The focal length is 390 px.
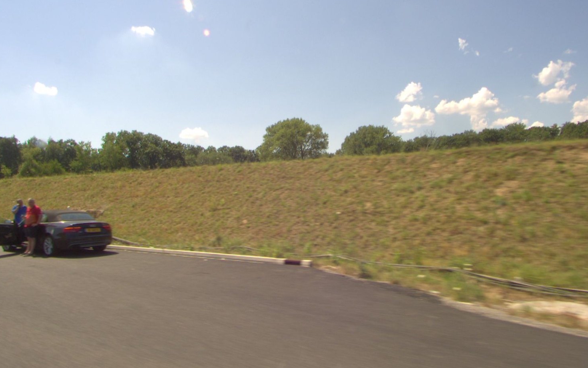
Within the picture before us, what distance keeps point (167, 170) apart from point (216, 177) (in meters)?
4.64

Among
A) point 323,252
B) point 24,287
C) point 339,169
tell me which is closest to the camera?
point 24,287

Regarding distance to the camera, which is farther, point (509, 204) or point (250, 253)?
point (250, 253)

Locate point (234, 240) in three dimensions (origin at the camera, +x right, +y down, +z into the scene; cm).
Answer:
(-199, 181, 1306)

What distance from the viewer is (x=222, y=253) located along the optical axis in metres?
11.7

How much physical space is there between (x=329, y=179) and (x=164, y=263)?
22.3 feet

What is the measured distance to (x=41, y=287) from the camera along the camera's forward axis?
23.8ft

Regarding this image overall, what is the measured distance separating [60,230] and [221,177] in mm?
7490

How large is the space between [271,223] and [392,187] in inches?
164

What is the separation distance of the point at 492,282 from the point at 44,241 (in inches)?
492

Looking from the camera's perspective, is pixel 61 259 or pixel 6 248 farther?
pixel 6 248

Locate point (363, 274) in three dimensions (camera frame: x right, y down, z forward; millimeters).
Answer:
(1564, 1958, 8791)

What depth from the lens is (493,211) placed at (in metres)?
10.1

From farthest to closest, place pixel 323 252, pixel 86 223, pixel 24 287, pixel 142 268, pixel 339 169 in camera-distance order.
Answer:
pixel 339 169 → pixel 86 223 → pixel 323 252 → pixel 142 268 → pixel 24 287

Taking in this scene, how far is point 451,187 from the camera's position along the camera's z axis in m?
11.7

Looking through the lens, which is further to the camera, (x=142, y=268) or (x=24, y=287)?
(x=142, y=268)

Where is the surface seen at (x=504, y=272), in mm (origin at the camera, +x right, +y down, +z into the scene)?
(4352, 1757, 8181)

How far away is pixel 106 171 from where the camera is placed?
86.5 feet

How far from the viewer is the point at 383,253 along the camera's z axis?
10.2 m

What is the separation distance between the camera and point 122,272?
896cm

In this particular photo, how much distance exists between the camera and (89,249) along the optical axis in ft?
44.3

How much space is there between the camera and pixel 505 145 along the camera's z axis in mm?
12827

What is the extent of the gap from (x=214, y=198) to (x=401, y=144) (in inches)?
306
